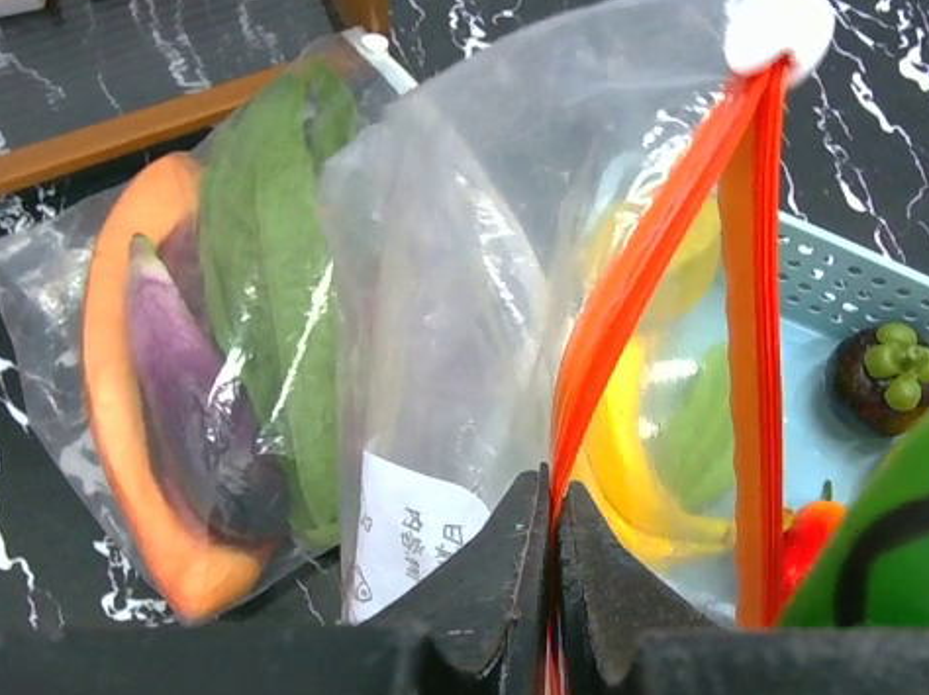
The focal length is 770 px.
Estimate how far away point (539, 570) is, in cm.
10.5
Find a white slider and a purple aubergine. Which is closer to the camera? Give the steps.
White slider: pixel (779, 18), depth ≈ 11.4 cm
Purple aubergine: pixel (198, 410), depth ≈ 35.8 cm
Comparison: 11.4 < 35.8
Answer: white slider
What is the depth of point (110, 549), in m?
0.392
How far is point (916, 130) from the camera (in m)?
0.548
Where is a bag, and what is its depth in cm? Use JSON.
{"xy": [169, 304], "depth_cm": 37.2}
